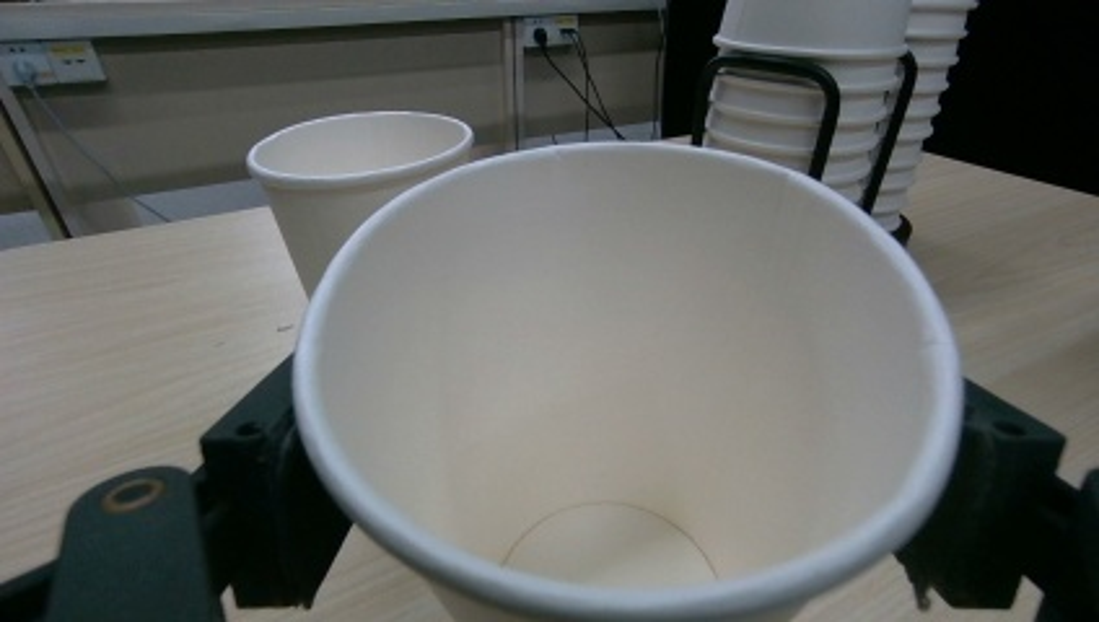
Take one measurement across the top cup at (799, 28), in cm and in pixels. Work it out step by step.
Physical span ≈ 8.0 cm
Endpoints: (721, 28), (905, 28)
Span in the image = 905 − 721 = 184 px
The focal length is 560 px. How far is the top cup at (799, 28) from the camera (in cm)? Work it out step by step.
Distance from the camera = focal length × physical span ÷ span in the image = 560 × 8.0 ÷ 184 = 24.3 cm
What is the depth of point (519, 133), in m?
1.75
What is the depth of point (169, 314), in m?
0.32
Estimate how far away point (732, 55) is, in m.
0.27
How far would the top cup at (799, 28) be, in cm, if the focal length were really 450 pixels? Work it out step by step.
Distance from the camera = focal length × physical span ÷ span in the image = 450 × 8.0 ÷ 184 = 19.6 cm
